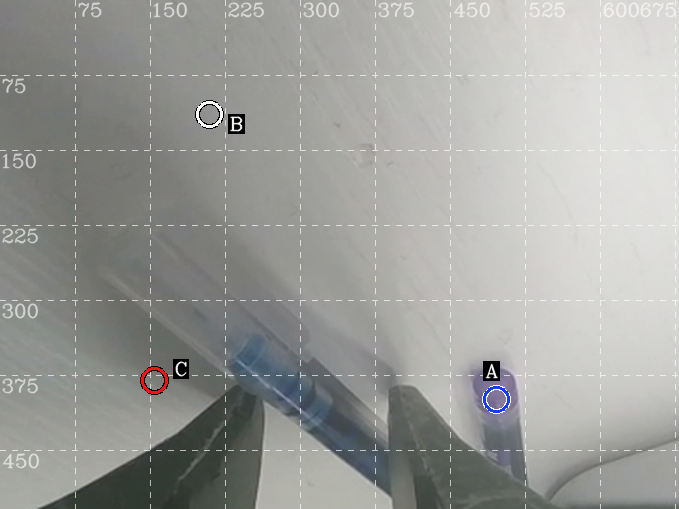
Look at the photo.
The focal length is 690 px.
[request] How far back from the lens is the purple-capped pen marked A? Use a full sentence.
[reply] The purple-capped pen marked A lies at roughly 15 centimeters from the camera.
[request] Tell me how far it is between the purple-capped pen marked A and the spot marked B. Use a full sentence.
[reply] The purple-capped pen marked A and the spot marked B sit about 8 centimeters from each other.
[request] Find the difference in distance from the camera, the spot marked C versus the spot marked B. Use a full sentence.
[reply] In this image, the spot marked C is behind the spot marked B by roughly 3 centimeters.
